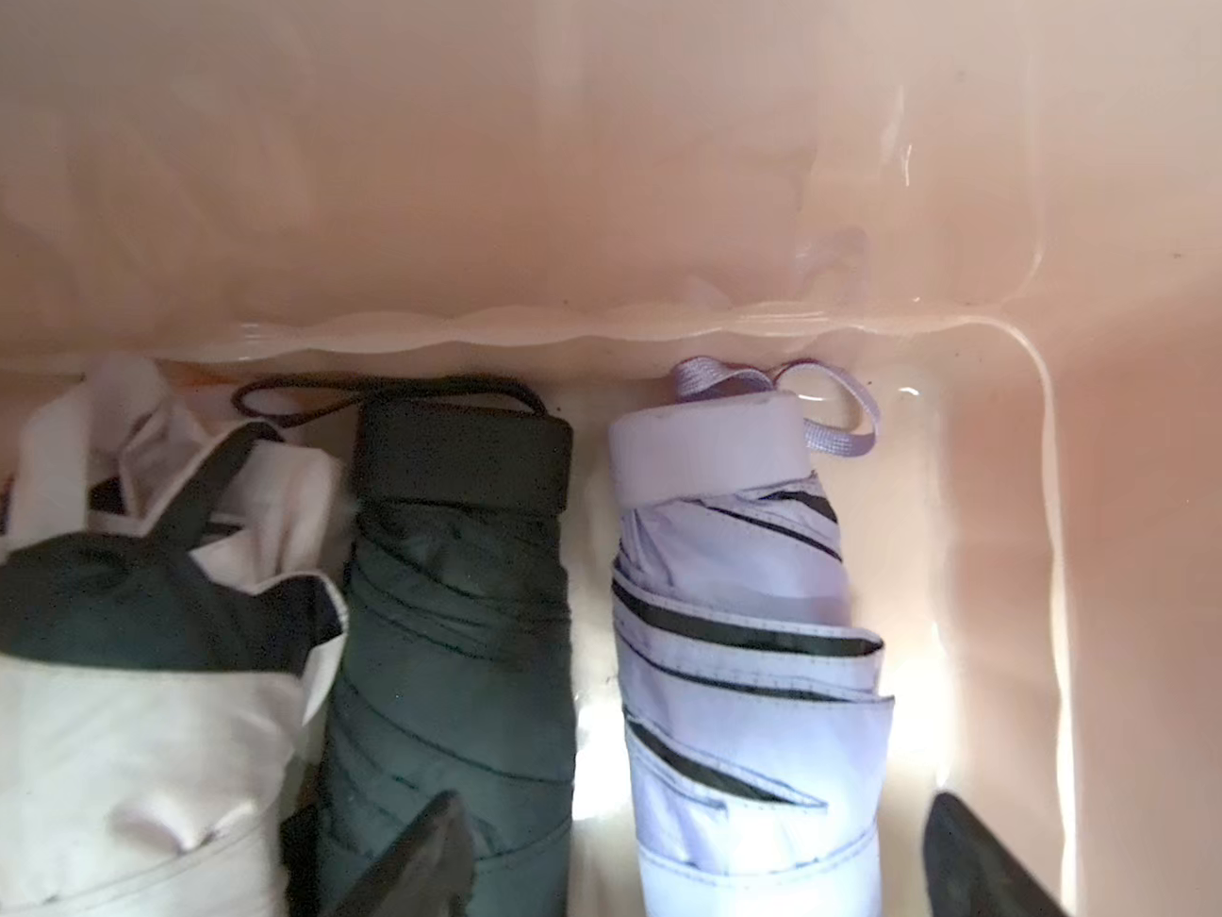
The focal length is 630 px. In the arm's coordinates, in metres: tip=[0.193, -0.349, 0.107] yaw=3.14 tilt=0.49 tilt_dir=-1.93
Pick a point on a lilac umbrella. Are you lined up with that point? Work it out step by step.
Lilac umbrella: at (738, 651)
Going straight down, the gripper lands at: (646, 685)
Gap right in the image ≈ 0.022 m
Gap up in the image ≈ 0.009 m
Image right, in the arm's axes = (cos(yaw), sin(yaw)) = (cos(3.14), sin(3.14)) = (-1.000, 0.002)
Image up, in the arm's axes = (-sin(yaw), cos(yaw)) = (-0.002, -1.000)
Move = gap right × image right + gap up × image up = 0.022 × (-1.000, 0.002) + 0.009 × (-0.002, -1.000) = (-0.022, -0.009) m
Goal = tip + move = (0.193, -0.349) + (-0.022, -0.009) = (0.171, -0.358) m
Length of the move = √((-0.022)² + (-0.009)²) = 0.024 m
Lined up (within 0.02 m)? 0.024 ≥ 0.02, so no
